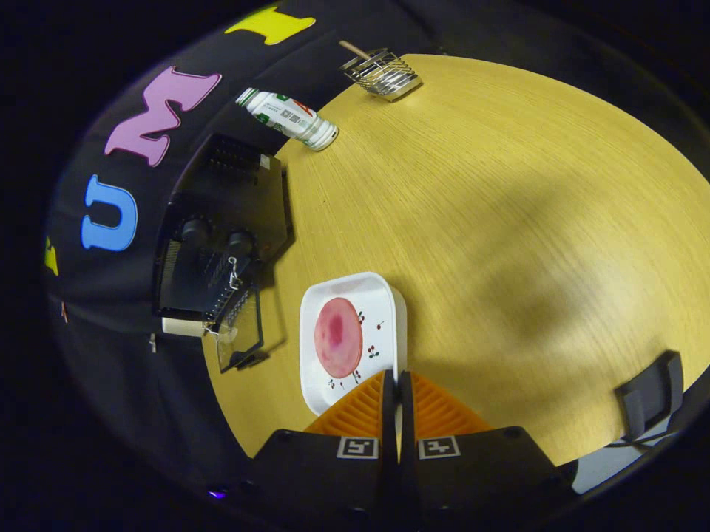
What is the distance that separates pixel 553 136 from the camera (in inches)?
5.14

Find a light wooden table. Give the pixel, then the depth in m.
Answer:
(514,221), 0.152 m

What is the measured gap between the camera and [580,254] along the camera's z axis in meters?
0.113

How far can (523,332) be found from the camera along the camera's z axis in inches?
5.22

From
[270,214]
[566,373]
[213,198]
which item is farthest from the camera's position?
[270,214]

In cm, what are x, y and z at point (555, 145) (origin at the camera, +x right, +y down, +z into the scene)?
(16.4, -12.7, 13.0)

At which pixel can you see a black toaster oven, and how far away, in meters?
(217, 236), 0.273 meters

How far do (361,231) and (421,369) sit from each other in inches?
6.72

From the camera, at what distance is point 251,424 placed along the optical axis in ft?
1.332

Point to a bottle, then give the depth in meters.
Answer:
[287,118], 0.296 meters

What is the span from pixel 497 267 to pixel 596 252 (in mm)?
80

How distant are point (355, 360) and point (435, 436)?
116 mm

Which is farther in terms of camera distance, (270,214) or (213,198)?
(270,214)

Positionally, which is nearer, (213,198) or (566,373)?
(566,373)

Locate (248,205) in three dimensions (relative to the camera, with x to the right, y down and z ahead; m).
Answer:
(-0.147, -0.094, 0.299)

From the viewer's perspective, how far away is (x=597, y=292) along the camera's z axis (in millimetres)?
99

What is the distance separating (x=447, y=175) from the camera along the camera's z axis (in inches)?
7.95

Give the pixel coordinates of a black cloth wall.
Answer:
[144, 370]

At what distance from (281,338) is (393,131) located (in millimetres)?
362

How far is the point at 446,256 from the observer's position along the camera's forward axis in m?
0.187

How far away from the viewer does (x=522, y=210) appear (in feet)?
0.488

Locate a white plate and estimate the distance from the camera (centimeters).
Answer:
(350, 332), 19.3 centimeters
